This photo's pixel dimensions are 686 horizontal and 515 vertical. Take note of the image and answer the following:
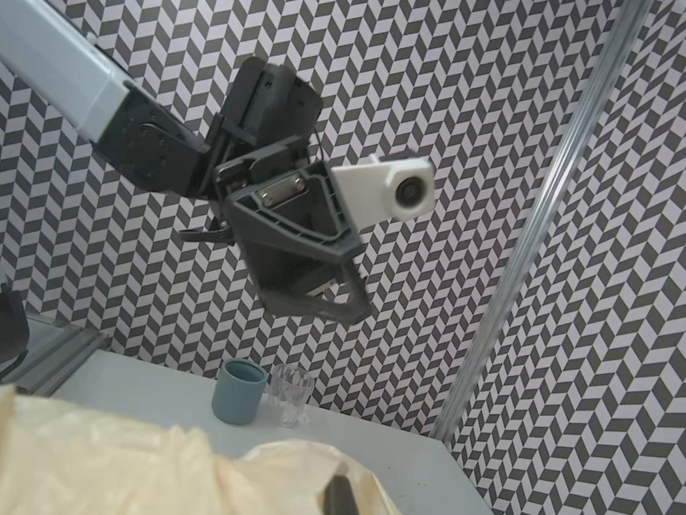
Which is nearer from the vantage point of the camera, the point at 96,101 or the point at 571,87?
the point at 96,101

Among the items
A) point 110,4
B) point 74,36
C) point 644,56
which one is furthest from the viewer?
point 644,56

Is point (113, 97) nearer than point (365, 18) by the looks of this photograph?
Yes

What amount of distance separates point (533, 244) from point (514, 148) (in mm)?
172

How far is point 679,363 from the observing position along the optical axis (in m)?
0.49

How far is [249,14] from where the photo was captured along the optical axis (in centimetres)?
58.8

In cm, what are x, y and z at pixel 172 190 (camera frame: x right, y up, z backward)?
(-13.7, 5.0, -27.7)

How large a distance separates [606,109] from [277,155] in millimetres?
729

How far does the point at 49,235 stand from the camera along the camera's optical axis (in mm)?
566

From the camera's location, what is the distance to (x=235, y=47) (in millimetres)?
589

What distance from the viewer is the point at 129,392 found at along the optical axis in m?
0.51

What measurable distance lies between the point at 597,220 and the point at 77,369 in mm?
872

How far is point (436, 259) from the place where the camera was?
0.74 meters

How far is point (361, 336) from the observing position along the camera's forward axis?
0.73 meters

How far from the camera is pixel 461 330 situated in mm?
772

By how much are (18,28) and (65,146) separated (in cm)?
39.3

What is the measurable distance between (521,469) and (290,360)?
0.42m

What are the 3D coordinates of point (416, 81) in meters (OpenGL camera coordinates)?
(0.121, 0.281, -0.677)

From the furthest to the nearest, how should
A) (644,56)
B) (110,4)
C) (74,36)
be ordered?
1. (644,56)
2. (110,4)
3. (74,36)

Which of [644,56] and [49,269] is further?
[644,56]

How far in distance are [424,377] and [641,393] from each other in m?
0.34

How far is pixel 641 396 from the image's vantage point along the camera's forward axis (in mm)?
514

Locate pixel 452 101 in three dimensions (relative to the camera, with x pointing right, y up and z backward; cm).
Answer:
(18.7, 25.5, -70.1)
